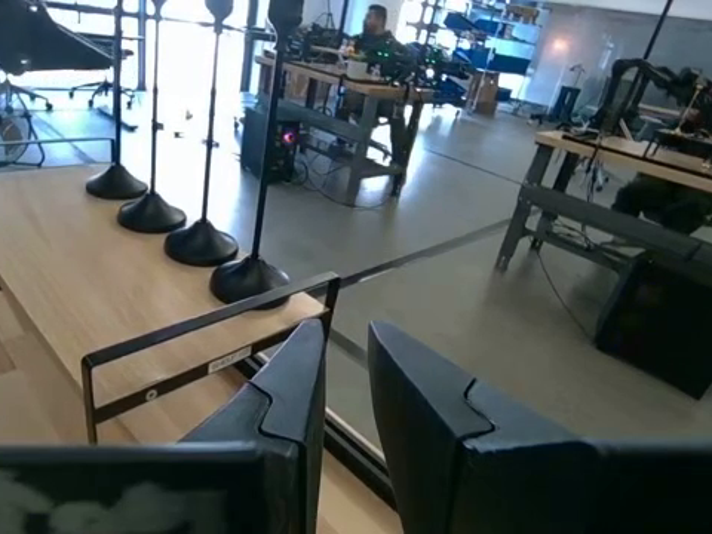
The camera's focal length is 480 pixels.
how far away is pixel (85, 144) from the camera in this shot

11.0ft

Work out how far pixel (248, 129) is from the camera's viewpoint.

11.9ft

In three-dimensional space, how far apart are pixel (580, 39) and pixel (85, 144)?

13.1ft

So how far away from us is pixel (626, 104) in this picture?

9.4ft

